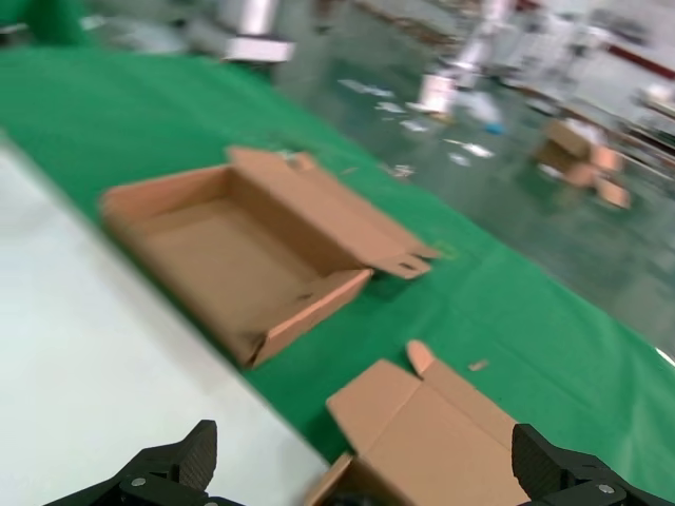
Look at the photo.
sensor-to-point at <262, 35> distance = 291.7 centimetres
nearest pick (the point at <641, 84>, the point at <225, 252>) = the point at <225, 252>
depth difference (the point at <134, 131> farther than the point at <439, 460>) = 29.5 centimetres
